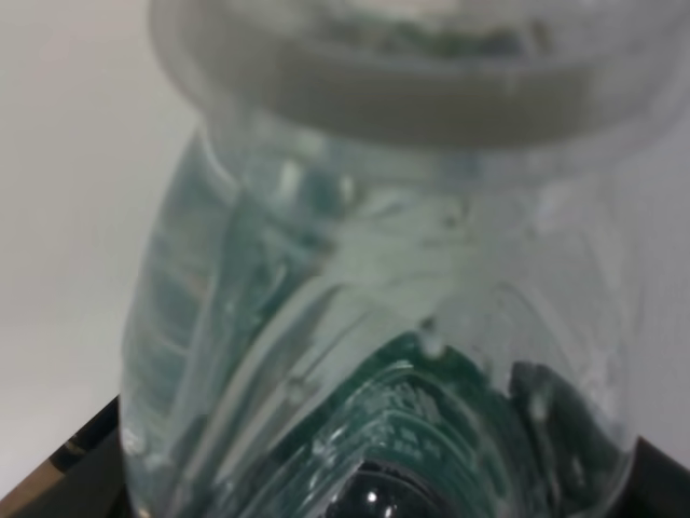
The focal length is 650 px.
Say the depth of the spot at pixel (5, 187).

It's roughly 230 mm from the lens.

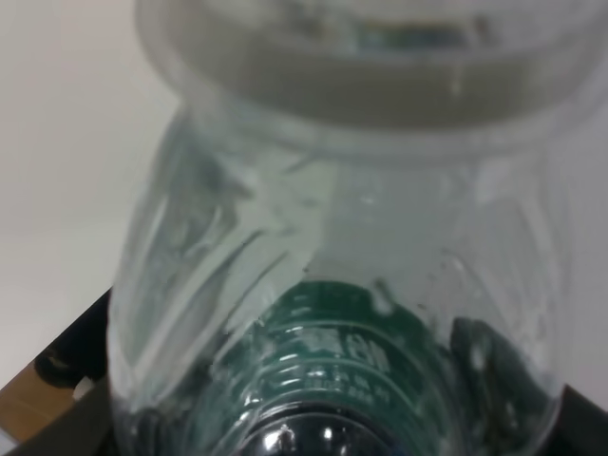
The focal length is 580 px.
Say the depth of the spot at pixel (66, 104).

It's roughly 256 mm from the lens.

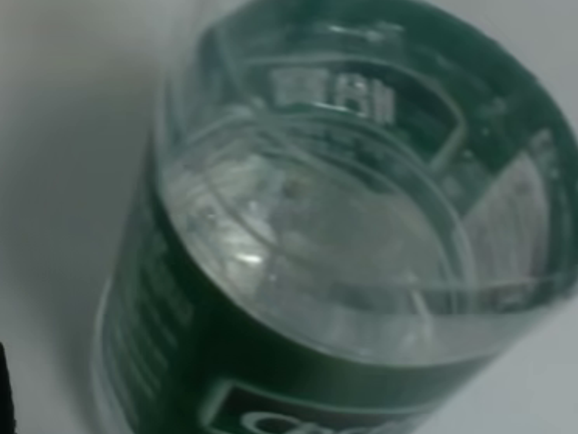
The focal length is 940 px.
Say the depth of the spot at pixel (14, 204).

It's roughly 170 mm from the lens.

